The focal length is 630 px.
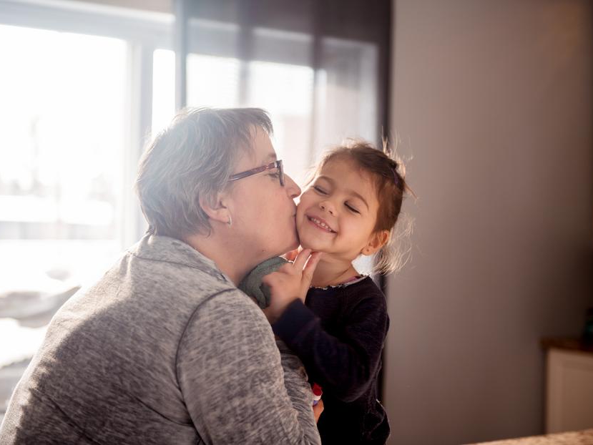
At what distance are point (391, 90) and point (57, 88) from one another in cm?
168

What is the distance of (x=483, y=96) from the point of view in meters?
3.60

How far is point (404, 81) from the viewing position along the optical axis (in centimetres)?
336

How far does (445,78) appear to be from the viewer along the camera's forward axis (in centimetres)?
348

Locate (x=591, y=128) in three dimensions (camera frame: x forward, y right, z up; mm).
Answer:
(3911, 1842, 586)

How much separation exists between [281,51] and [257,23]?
171 mm

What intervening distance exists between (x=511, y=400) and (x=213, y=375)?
3159 mm

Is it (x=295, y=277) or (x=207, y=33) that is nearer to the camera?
(x=295, y=277)

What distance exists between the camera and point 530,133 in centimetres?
374

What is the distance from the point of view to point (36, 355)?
110 centimetres

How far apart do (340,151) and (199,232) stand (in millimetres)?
642

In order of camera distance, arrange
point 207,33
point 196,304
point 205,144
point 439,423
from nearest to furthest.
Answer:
1. point 196,304
2. point 205,144
3. point 207,33
4. point 439,423

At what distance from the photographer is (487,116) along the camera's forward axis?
3604mm

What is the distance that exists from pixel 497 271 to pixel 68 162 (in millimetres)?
2413

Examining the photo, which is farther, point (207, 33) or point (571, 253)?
point (571, 253)

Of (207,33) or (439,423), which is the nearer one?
(207,33)

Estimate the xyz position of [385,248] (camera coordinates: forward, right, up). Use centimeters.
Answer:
(187, 27, -8)

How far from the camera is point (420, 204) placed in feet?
11.1

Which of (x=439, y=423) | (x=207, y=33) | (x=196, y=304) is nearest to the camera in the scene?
(x=196, y=304)

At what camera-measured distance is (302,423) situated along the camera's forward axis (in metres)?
1.07

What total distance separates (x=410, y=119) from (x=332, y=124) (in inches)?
19.4

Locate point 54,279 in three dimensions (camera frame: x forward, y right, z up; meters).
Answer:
(2.97, -1.15, -0.27)

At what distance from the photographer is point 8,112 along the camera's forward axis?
289 cm
